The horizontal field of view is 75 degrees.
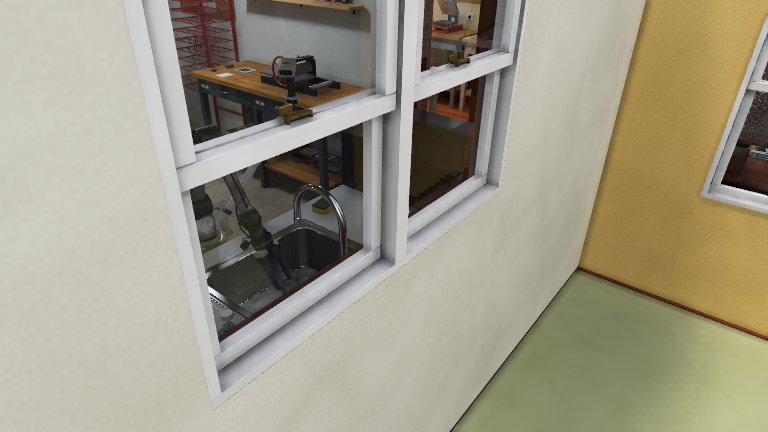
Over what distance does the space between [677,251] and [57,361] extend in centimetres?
309.2

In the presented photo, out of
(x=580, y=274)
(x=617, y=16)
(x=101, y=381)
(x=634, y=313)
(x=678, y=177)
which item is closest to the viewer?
(x=101, y=381)

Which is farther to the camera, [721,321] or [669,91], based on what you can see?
[721,321]

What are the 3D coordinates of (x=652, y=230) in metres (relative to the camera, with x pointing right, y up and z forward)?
(1.578, -0.085, 2.949)

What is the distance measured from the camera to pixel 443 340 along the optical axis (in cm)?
179.6

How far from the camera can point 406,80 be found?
43.53 inches

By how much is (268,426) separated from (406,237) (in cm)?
56.3

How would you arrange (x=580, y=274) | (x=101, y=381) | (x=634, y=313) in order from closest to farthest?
(x=101, y=381) < (x=634, y=313) < (x=580, y=274)

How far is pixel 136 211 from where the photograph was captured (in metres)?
0.695

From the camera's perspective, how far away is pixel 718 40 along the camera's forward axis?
2.412 metres

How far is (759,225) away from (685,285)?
53.1 cm

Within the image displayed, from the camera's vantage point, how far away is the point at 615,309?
2990 millimetres

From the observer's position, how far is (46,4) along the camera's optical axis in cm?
53.6

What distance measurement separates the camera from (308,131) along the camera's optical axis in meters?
0.930

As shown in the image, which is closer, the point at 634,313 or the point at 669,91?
the point at 669,91

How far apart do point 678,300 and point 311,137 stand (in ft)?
9.473

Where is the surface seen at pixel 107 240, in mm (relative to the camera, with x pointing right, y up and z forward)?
(-372, -33, 675)

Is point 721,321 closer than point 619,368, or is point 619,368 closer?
point 619,368

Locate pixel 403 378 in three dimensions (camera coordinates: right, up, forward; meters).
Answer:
(0.063, -0.525, 1.620)

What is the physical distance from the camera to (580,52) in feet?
6.506

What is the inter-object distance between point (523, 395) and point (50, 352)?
2.191m

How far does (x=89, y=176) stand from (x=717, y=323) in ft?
10.816

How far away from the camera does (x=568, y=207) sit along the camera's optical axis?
8.620ft
